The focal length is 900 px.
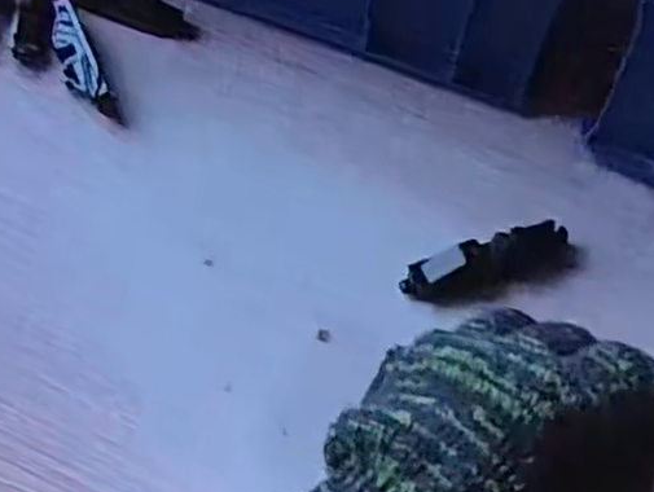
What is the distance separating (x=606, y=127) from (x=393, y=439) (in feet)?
0.720

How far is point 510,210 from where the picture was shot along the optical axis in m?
0.445

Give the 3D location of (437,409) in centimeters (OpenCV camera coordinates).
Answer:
(3.7, 5.6, 30.9)

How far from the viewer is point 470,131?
1.548 feet

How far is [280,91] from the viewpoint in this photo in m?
0.474

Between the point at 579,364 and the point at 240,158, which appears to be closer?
the point at 579,364

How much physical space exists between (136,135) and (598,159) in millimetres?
236

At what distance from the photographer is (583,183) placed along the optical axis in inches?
17.97

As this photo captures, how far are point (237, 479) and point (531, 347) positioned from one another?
132 mm

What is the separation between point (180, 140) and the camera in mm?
450

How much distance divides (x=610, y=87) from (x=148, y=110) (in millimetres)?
229

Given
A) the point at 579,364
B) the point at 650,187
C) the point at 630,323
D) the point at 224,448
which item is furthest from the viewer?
the point at 650,187

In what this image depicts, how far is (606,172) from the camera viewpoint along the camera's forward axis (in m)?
0.461

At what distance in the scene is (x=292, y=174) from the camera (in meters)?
0.448

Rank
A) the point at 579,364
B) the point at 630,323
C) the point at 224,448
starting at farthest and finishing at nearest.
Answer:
the point at 630,323, the point at 224,448, the point at 579,364

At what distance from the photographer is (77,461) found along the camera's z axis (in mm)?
375

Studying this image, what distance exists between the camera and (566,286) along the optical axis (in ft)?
1.373

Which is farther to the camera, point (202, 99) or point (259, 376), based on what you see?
point (202, 99)

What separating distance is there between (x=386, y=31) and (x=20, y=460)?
0.276 metres

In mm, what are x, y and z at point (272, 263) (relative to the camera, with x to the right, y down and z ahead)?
(-26, 8, 421)

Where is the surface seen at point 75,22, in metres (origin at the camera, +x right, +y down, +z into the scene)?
(-0.137, -0.122, 0.479)

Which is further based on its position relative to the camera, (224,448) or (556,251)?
(556,251)

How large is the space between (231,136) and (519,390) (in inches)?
8.58
